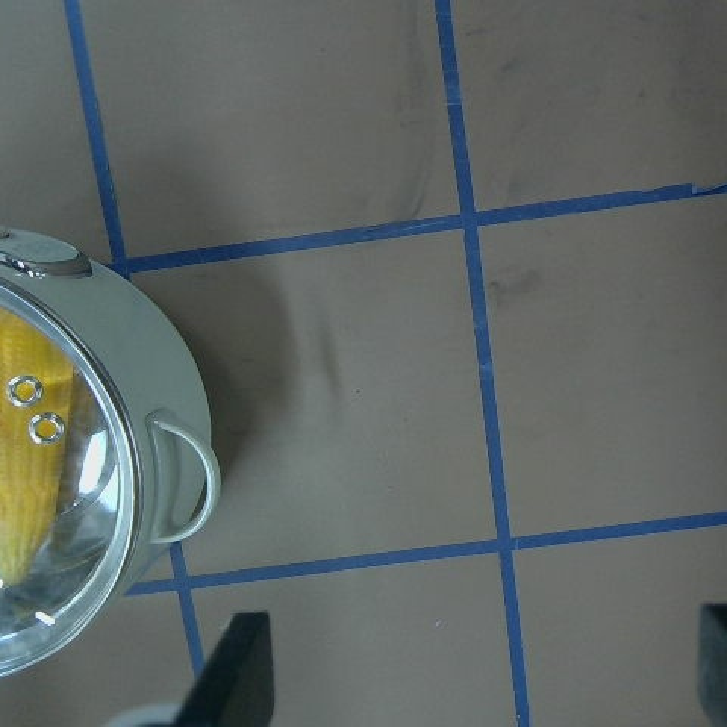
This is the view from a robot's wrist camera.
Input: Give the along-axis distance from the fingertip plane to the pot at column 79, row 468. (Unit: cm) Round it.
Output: To be level with the pot at column 79, row 468, the gripper must still advance 28 centimetres.
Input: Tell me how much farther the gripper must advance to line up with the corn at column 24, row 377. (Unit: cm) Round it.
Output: Along the tool axis, the corn at column 24, row 377 sits beyond the tool tip by 25 centimetres.
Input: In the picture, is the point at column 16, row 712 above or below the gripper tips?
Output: The point at column 16, row 712 appears below the gripper tips in the picture.
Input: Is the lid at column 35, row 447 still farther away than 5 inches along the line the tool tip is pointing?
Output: Yes
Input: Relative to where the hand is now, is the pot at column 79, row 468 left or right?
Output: To reach the pot at column 79, row 468, the hand has to go left.
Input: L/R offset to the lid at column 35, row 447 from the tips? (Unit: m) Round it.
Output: Laterally, the lid at column 35, row 447 lies away from the gripper tips by 0.25 metres to the left.
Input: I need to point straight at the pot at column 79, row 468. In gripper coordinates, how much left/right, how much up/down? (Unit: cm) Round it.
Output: To center the pot at column 79, row 468 on the tool axis, the gripper moves 23 centimetres to the left and 3 centimetres down.
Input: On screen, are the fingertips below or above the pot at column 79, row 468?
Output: In the shot, the fingertips are below the pot at column 79, row 468.
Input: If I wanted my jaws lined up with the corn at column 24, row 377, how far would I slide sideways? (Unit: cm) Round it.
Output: Taken left-right from the claw, the corn at column 24, row 377 is located 24 centimetres to the left.
